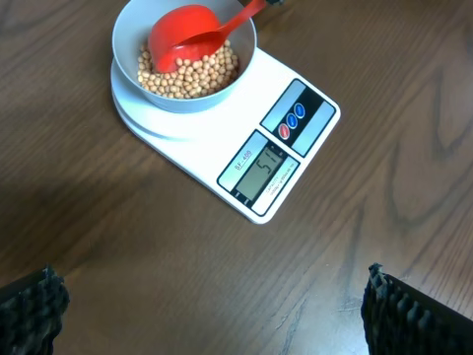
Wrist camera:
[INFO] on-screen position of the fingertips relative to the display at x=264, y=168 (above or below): below
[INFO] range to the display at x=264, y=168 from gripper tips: 9 in
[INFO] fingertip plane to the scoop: 8 in
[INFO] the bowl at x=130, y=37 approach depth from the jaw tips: 9 in
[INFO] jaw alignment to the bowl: 3 in to the left, then 2 in up
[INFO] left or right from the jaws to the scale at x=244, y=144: right
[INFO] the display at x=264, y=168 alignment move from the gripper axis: 2 in to the right, then 2 in down
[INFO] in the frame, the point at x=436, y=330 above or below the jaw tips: below
